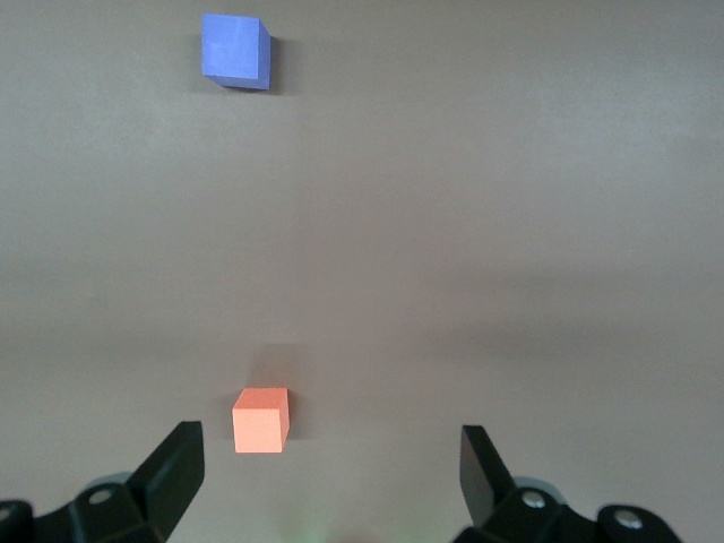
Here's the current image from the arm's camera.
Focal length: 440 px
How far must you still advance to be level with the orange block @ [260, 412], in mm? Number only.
377
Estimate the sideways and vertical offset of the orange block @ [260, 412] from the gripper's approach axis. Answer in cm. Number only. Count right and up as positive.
[-11.8, -16.2]
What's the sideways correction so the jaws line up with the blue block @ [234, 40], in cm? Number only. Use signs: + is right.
-12.3
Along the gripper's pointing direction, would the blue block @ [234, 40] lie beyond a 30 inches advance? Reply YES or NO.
NO
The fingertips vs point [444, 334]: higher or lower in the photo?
lower
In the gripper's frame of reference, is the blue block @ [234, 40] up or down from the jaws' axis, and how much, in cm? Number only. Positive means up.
26.9
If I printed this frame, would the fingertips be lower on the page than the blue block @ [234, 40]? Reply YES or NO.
YES
